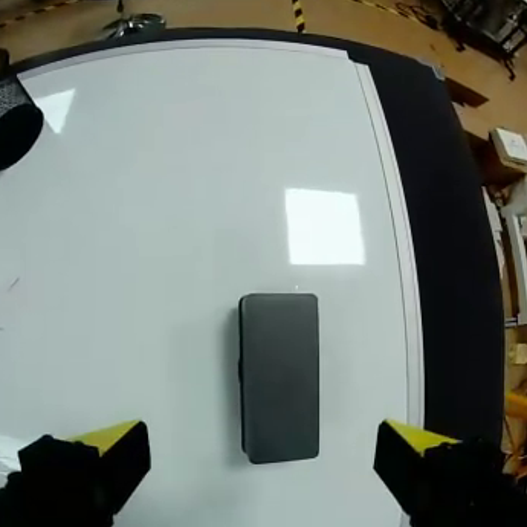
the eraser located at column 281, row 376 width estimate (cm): 5
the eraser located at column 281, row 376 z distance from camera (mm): 190
